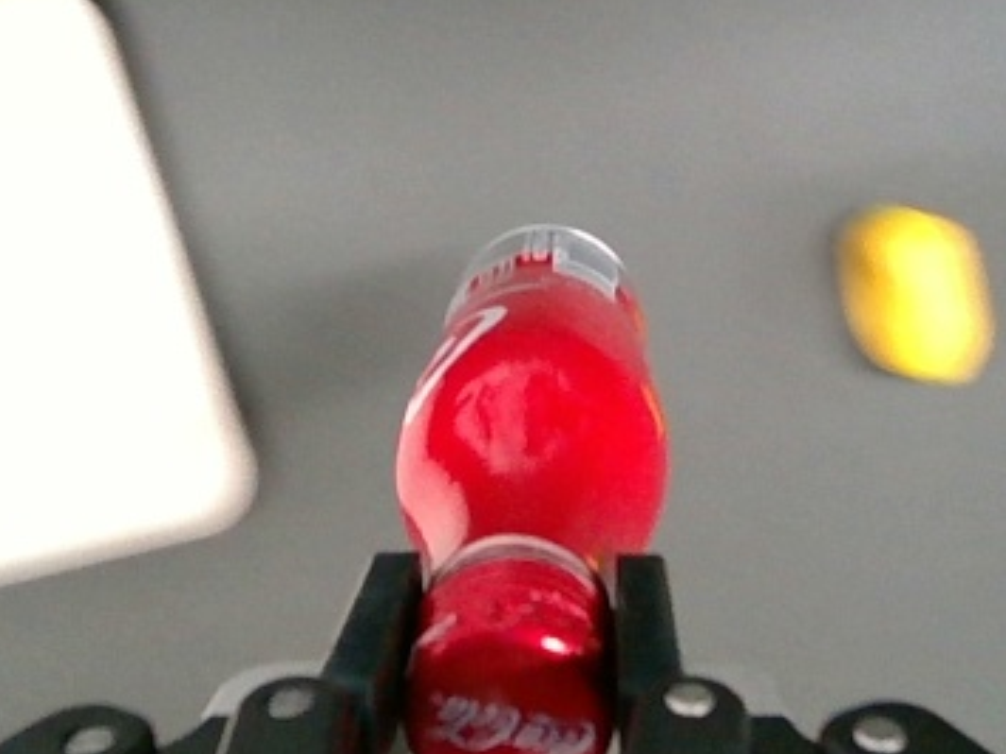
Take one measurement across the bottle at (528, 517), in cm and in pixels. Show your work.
Physical size ≈ 4.3 cm
Opposite edges: (403, 517), (658, 517)
Size in pixels = 658 - 403 = 255 px
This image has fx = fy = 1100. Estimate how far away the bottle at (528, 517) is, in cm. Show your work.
Distance = focal length × physical size / size in pixels = 1100 × 4.3 / 255 = 18.5 cm
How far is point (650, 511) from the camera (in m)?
0.188
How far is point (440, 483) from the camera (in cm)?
17.5
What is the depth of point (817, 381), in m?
0.522
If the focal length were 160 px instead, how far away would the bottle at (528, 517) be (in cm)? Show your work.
Distance = focal length × physical size / size in pixels = 160 × 4.3 / 255 = 2.7 cm
